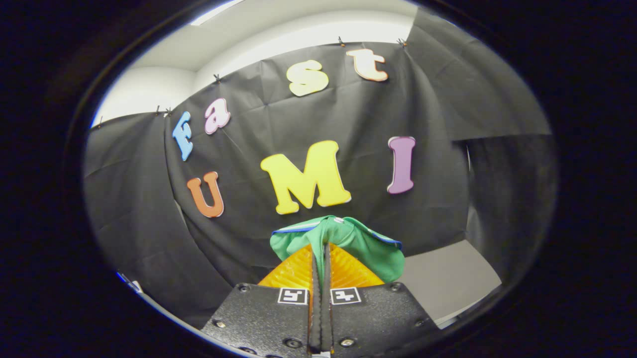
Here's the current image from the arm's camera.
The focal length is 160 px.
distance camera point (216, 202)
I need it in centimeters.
Point (216, 202) sits about 82 centimeters away.
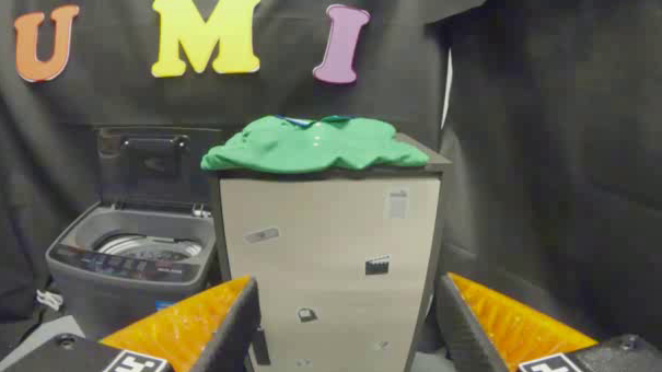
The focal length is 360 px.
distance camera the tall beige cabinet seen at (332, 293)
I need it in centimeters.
The tall beige cabinet seen at (332, 293) sits about 65 centimeters away.
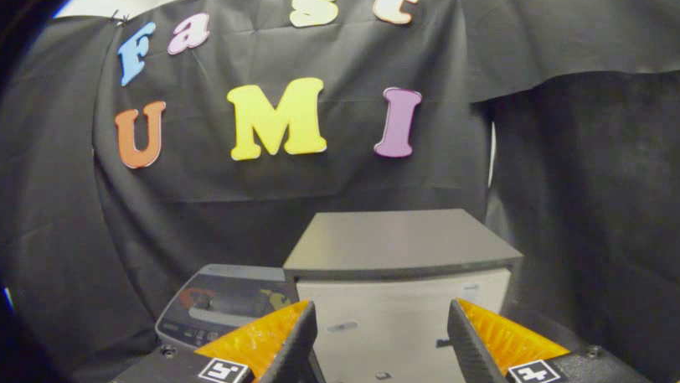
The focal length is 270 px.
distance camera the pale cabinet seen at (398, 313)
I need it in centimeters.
The pale cabinet seen at (398, 313) sits about 41 centimeters away.
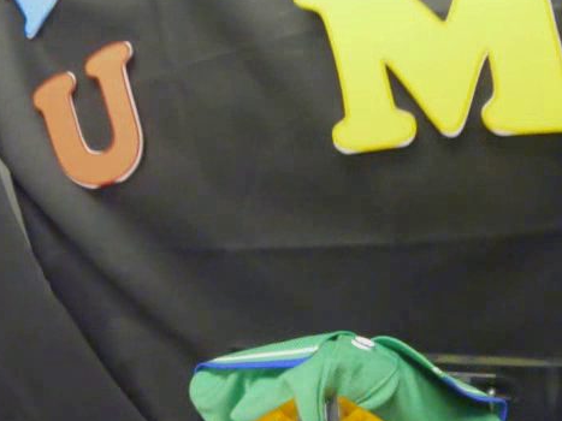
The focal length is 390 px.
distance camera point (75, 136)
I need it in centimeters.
Point (75, 136) sits about 74 centimeters away.
